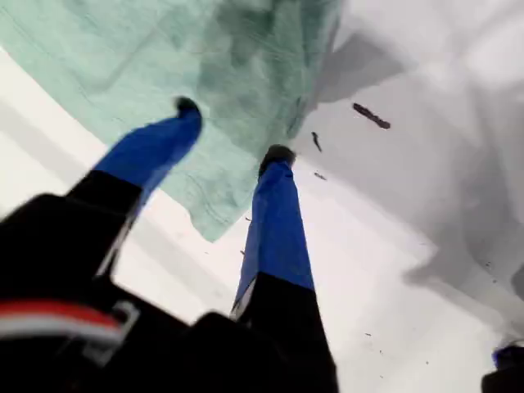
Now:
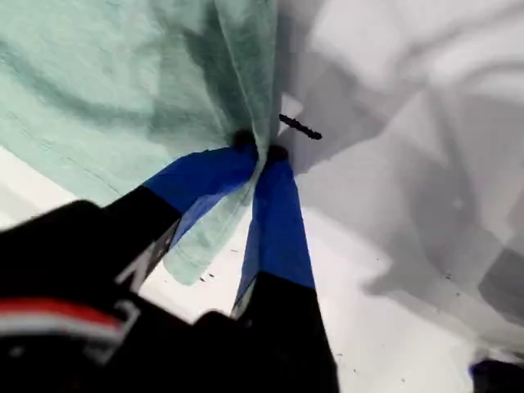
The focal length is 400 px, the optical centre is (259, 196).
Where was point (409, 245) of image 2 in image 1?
[453, 234]
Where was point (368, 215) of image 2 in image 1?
[416, 204]
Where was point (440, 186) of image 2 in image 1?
[491, 180]
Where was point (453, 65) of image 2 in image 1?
out of view
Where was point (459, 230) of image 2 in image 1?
[503, 223]
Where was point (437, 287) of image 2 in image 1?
[474, 276]
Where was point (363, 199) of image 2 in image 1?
[415, 188]
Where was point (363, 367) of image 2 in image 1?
[390, 348]
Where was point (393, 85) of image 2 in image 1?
[460, 83]
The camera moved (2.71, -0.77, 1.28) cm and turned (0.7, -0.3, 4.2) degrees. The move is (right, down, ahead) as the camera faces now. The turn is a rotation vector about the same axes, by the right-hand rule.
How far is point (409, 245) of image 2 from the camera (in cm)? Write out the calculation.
Match in image 1: (453, 234)
Lens distortion: small
Corrected for the turn = (453, 234) rotated by (-0.7, 0.3, -4.2) degrees = (458, 225)
Shift in x = 458 − 409 = 49 px
Pixels from centre = 458 − 259 = 199 px
Depth = (focal length × move right − pixels from centre × move ahead) / shift = (400 × 2.71 − 199 × 1.28) / 49 = (1084 − 254.72) / 49 = 829.28 / 49 = 16.9 cm
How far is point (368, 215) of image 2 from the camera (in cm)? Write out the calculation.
Match in image 1: (416, 204)
Lens distortion: small
Corrected for the turn = (416, 204) rotated by (-0.7, 0.3, -4.2) degrees = (419, 197)
Shift in x = 419 − 368 = 51 px
Pixels from centre = 419 − 259 = 160 px
Depth = (focal length × move right − pixels from centre × move ahead) / shift = (400 × 2.71 − 160 × 1.28) / 51 = (1084 − 204.8) / 51 = 879.2 / 51 = 17.2 cm
